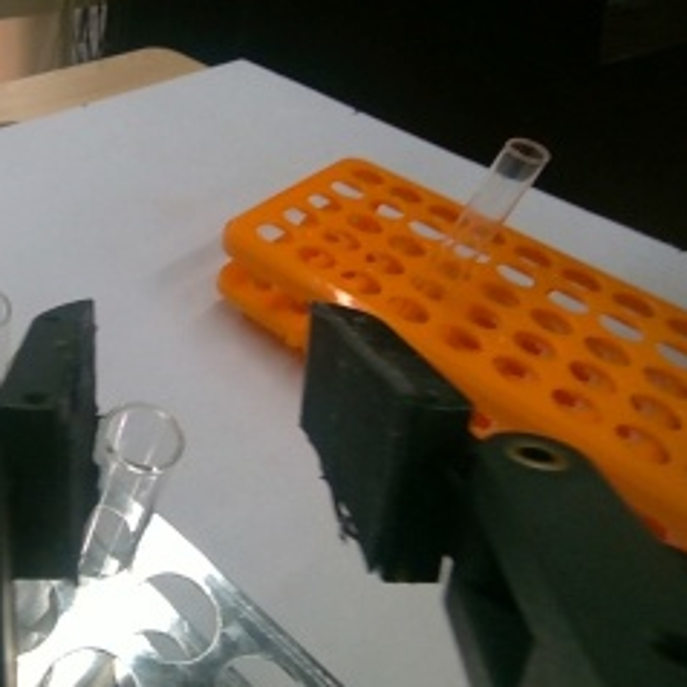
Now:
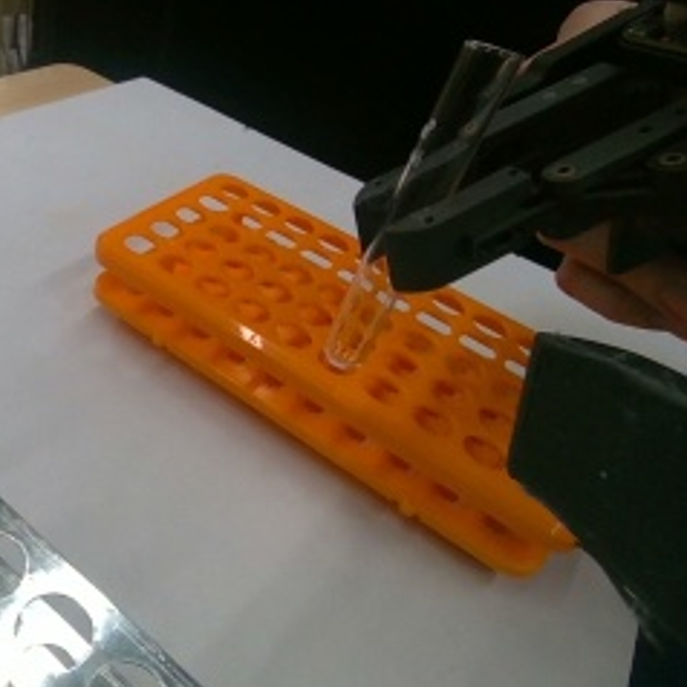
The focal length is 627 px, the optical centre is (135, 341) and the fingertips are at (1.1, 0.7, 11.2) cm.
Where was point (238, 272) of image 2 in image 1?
[385, 267]
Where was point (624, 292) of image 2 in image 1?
out of view
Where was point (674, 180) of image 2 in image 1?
out of view
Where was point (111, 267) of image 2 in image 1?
[240, 256]
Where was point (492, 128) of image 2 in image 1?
out of view
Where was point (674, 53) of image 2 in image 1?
out of view
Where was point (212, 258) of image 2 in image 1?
[353, 250]
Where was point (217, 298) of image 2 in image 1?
[367, 294]
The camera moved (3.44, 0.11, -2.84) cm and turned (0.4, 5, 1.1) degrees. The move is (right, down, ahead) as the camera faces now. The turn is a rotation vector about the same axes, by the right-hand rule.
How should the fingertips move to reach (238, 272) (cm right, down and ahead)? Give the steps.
Match in image 1: (385, 267)
Lens distortion: small
Corrected for the turn = (385, 267) rotated by (-0.4, -5, -1.1) degrees = (322, 269)
Parallax in x = 322 − 238 = 84 px
Pixels from centre = 322 − 135 = 187 px
Depth = (focal length × move right − pixels from centre × move ahead) ÷ parallax = (627 × 3.44 − 187 × (-2.84)) ÷ 84 = (2156.88 − (-531.08)) ÷ 84 = 2687.96 ÷ 84 = 32.0 cm
Right of the camera = (x − centre x) × depth ÷ focal length = (238 − 135) × 32.0 ÷ 627 = 5.3 cm
Down from the camera = (y − centre y) × depth ÷ focal length = (272 − 341) × 32.0 ÷ 627 = -3.5 cm
Offset = (right, down, depth) − fingertips = (5.3, -3.5, 32.0) − (1.1, 0.7, 11.2) = (4.2, -4.2, 20.8) cm
Between the fingers? no
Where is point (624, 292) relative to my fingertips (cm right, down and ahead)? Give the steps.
Match in image 1: out of view, so can't triangulate
Depth ≈ 22.1 cm
Right of the camera ≈ 17.5 cm
Down from the camera ≈ -1.7 cm
Offset = (right, down, depth) − fingertips = (17.5, -1.7, 22.1) − (1.1, 0.7, 11.2) = (16.4, -2.4, 10.9) cm
Between the fingers? no
